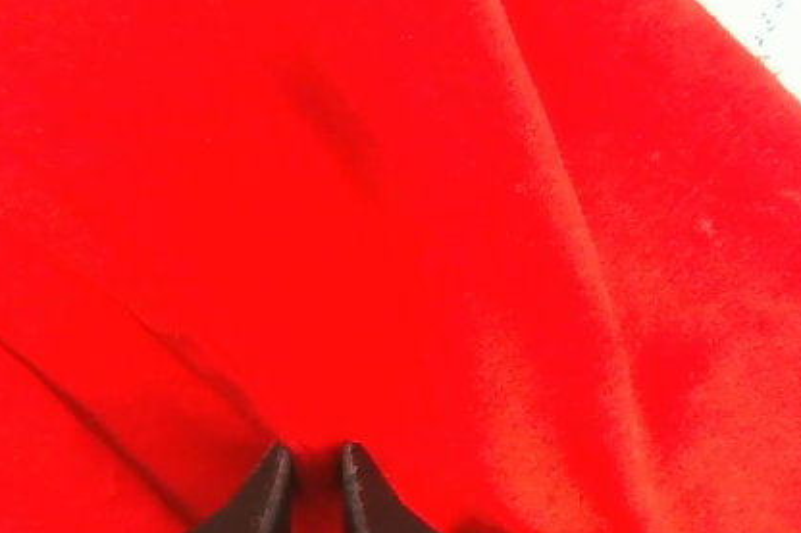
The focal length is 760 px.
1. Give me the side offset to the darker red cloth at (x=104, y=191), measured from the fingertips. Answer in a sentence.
The side offset from the fingertips to the darker red cloth at (x=104, y=191) works out to 0.037 meters to the left.
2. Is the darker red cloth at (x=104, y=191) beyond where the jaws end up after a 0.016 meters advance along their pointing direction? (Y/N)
Y.
